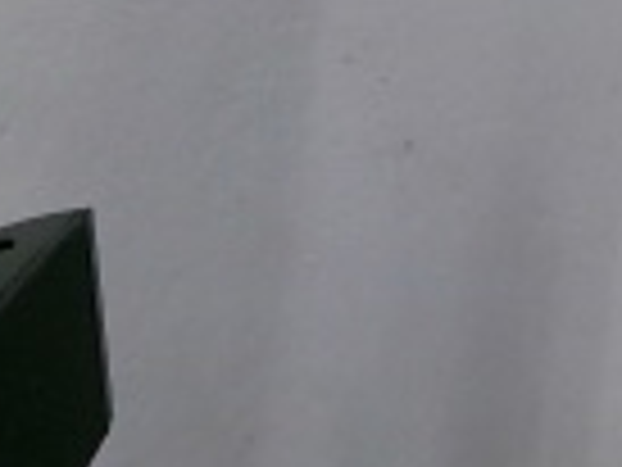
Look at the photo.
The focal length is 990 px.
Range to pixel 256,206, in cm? 19.1 cm
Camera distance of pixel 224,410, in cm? 19.1 cm
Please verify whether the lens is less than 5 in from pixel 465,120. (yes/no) No
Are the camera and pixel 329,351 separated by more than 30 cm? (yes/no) No
